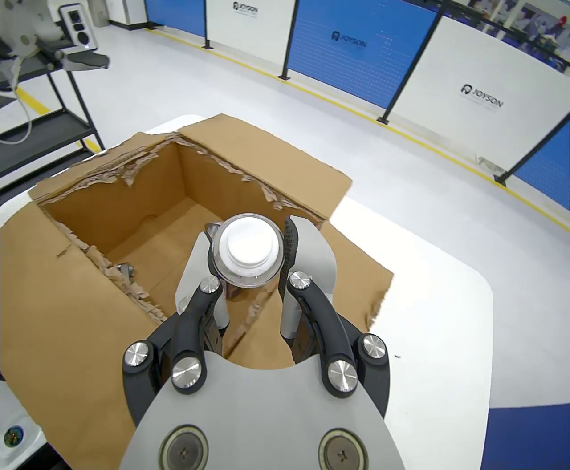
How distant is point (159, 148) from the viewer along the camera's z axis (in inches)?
14.27

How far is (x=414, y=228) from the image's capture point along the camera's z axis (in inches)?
60.39

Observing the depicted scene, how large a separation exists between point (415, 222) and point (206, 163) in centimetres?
168.7

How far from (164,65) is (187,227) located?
3.061 meters

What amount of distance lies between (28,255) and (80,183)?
0.378ft

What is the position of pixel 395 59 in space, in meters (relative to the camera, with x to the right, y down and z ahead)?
(1.304, -1.783, 2.066)

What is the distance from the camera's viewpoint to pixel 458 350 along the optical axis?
15.31 inches

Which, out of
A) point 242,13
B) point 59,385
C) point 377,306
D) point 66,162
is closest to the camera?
point 59,385

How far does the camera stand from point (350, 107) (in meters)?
2.554

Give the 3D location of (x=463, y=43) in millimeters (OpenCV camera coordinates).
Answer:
(1774, -1722, 1702)

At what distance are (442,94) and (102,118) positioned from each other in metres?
3.171

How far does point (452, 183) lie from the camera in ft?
6.439

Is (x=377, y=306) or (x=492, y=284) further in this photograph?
(x=492, y=284)

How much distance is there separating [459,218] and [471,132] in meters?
1.172

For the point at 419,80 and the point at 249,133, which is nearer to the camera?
the point at 249,133

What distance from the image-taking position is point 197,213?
475mm

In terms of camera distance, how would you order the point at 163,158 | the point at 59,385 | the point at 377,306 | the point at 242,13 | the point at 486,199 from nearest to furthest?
the point at 59,385
the point at 377,306
the point at 163,158
the point at 486,199
the point at 242,13

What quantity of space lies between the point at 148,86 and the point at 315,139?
69.65 inches

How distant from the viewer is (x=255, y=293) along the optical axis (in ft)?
1.276

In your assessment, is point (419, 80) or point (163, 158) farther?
point (419, 80)

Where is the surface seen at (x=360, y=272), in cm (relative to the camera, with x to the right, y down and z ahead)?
(11.7, 5.1, 27.9)

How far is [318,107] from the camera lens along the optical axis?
7.954ft

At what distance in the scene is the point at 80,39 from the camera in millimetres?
269
